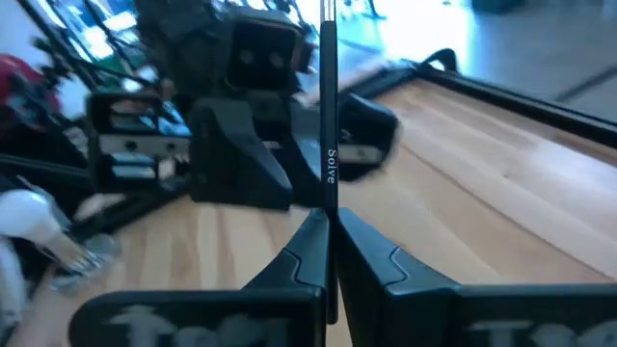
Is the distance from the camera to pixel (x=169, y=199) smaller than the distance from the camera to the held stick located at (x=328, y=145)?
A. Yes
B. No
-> B.
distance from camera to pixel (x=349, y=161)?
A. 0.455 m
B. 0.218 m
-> B.
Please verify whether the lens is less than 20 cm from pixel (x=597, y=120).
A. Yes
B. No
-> B.
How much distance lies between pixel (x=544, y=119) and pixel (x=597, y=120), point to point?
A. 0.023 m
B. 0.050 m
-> B.
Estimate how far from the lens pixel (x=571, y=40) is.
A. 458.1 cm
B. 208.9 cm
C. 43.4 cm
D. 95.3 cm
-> B.
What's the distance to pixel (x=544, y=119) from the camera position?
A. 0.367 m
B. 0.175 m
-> A.
